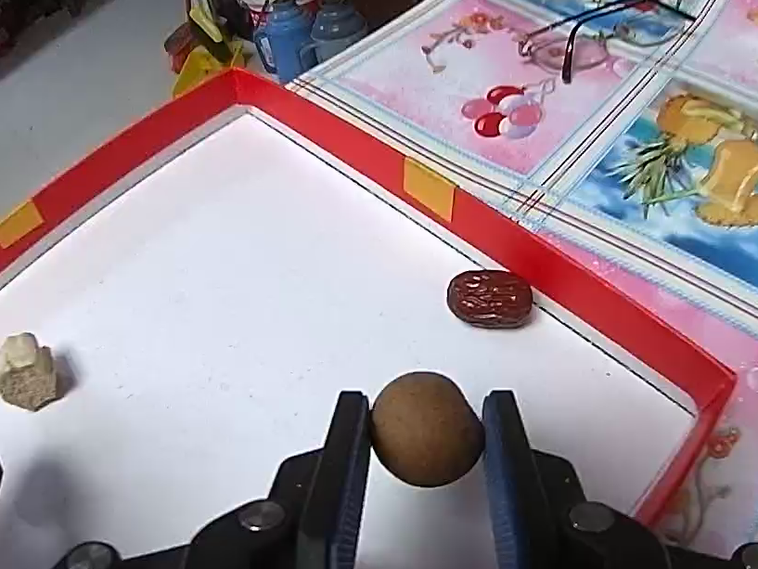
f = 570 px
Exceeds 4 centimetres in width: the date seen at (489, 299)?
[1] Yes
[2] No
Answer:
2
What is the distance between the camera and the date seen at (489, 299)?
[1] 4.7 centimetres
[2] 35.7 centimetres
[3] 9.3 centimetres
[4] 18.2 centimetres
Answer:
4
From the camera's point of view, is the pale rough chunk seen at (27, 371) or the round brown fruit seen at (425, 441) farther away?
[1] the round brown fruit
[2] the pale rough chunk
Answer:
2
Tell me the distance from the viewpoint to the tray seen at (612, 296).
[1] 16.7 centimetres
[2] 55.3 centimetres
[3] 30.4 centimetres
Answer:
1
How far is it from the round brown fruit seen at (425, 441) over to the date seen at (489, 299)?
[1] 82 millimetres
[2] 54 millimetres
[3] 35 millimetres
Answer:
1
